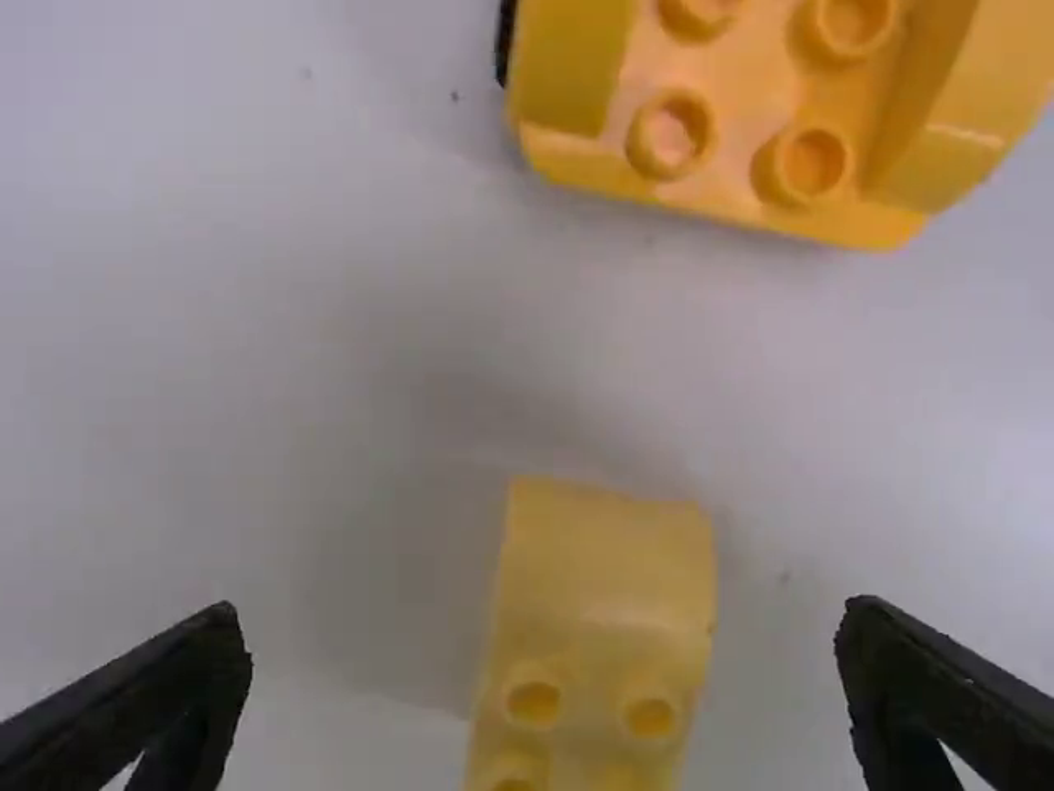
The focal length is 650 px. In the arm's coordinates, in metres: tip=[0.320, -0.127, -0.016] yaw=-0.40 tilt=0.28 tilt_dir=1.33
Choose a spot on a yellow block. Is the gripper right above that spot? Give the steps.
Yellow block: at (603, 610)
Where the gripper would land: (544, 635)
Gap right in the image ≈ 0.008 m
Gap up in the image ≈ 0.009 m
Image right, in the arm's axes = (cos(yaw), sin(yaw)) = (cos(-0.40), sin(-0.40)) = (0.921, -0.389)
Image up, in the arm's axes = (-sin(yaw), cos(yaw)) = (0.389, 0.921)
Move = gap right · image right + gap up · image up = 0.008 · (0.921, -0.389) + 0.009 · (0.389, 0.921) = (0.011, 0.005) m
Goal = tip + move = (0.320, -0.127) + (0.011, 0.005) = (0.331, -0.122) m
Length of the move = √(0.011² + 0.005²) = 0.012 m
Lined up (within 0.02 m)? 0.012 < 0.02, so yes
